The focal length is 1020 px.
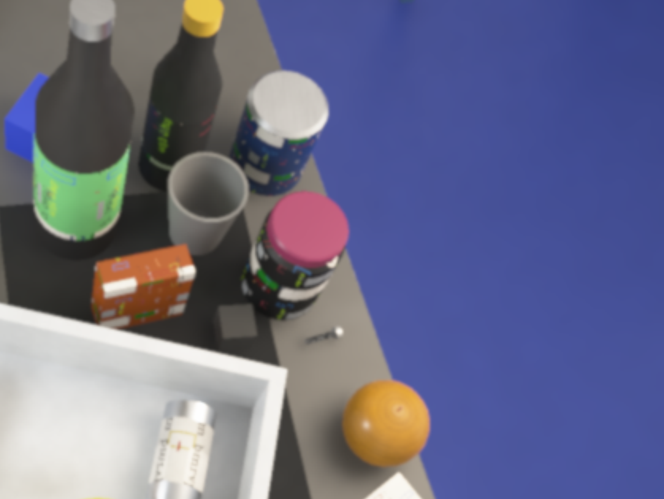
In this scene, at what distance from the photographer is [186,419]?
0.815 m

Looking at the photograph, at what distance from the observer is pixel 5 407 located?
0.822 metres

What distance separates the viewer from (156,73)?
84.5cm

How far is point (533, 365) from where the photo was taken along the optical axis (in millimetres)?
2030

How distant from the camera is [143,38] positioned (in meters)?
1.038

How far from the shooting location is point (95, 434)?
833 millimetres

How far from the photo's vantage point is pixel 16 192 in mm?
920

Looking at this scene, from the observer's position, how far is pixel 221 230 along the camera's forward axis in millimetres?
892
